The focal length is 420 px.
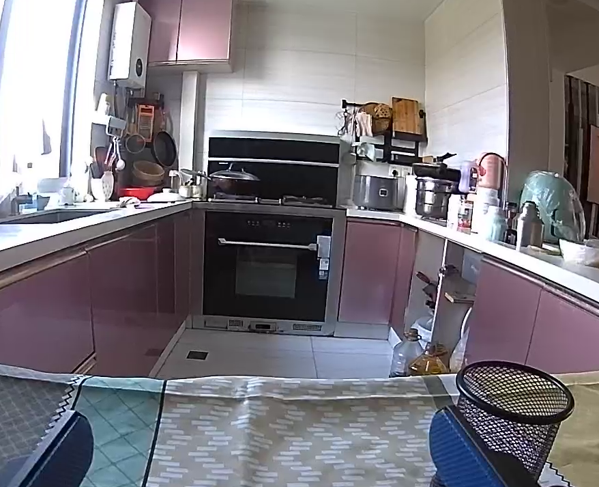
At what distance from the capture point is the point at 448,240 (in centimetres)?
176.9

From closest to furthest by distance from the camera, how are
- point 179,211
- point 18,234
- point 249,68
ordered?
point 18,234 → point 179,211 → point 249,68

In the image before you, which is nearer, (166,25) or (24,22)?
(24,22)

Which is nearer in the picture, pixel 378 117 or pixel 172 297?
pixel 172 297

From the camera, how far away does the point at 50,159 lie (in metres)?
1.980

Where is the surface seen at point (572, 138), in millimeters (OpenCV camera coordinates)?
(2388, -980, 3037)

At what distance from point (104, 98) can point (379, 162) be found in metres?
1.858

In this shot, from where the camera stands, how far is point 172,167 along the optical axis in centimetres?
281.2

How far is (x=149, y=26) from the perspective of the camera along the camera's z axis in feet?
7.983

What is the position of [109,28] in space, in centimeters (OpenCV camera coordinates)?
(-110.4, -134.8, 213.0)

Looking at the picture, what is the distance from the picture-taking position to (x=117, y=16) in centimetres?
214.6

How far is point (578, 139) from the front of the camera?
3.039 metres

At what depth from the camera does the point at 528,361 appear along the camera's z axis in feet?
3.356

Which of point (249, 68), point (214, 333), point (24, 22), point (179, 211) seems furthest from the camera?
point (249, 68)

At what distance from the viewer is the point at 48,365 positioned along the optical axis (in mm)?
807

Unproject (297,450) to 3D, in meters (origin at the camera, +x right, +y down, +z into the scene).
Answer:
(0.001, 0.168, 0.314)

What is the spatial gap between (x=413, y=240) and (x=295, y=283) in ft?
2.423

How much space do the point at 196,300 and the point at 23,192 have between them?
1318 mm

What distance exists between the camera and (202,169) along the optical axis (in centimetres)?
285.3

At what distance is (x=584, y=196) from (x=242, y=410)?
381.8 cm

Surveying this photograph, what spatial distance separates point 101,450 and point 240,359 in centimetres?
191.0

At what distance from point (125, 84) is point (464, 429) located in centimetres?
274.7
